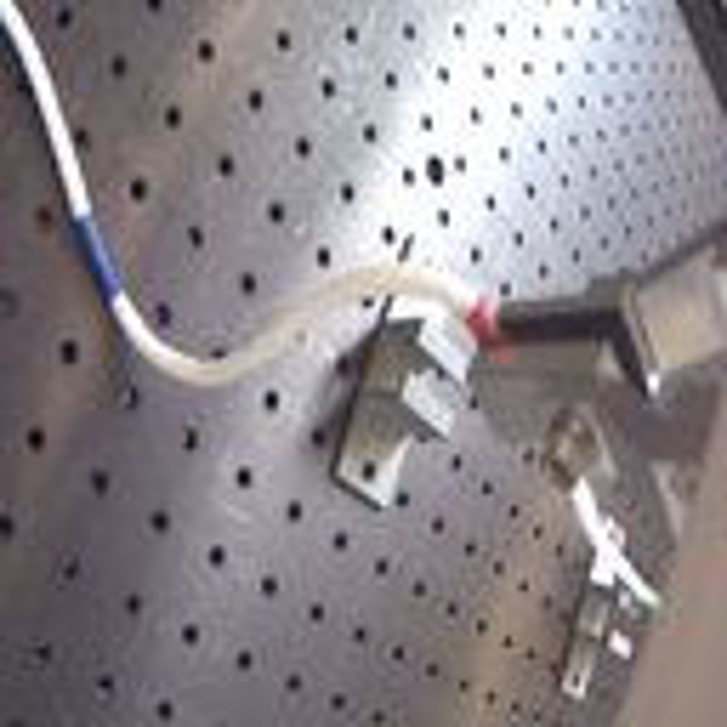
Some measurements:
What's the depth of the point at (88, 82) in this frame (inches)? It's about 7.2 inches away.
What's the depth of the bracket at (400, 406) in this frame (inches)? It's about 9.3 inches away.
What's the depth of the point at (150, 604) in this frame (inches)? It's about 7.8 inches away.
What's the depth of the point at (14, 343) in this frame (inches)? It's about 6.7 inches away.
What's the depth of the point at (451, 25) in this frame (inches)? It's about 11.1 inches away.
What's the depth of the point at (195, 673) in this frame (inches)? It's about 8.2 inches away.
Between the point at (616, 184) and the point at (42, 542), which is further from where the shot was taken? The point at (616, 184) is deeper.
